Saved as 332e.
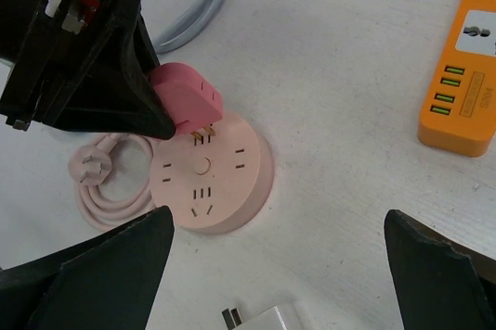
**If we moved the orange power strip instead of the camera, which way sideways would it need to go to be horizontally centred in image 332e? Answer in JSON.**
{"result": "left"}

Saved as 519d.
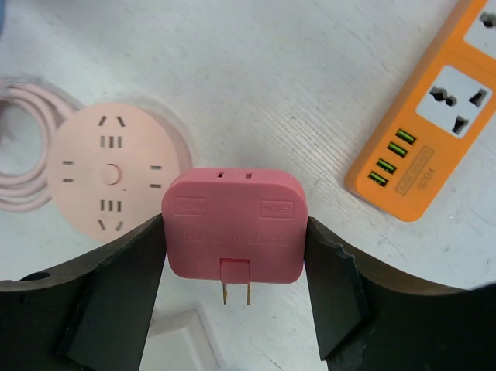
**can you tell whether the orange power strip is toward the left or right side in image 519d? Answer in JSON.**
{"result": "right"}

